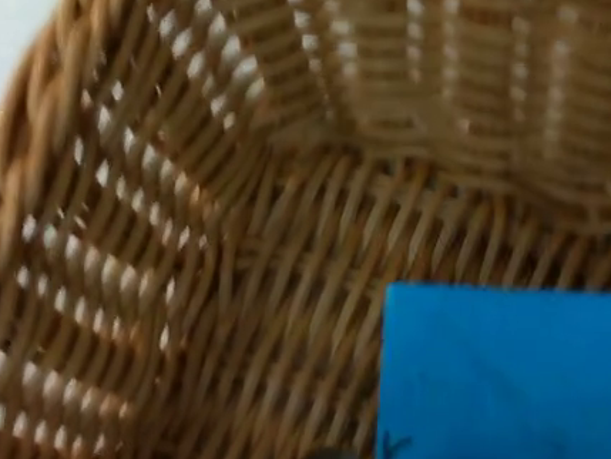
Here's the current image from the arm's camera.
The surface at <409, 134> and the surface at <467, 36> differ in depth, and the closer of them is the surface at <467, 36>.
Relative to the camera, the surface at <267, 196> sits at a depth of eight inches.
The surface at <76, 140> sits six inches from the camera.
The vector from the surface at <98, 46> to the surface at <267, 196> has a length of two inches.
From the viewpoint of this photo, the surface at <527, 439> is five inches away.
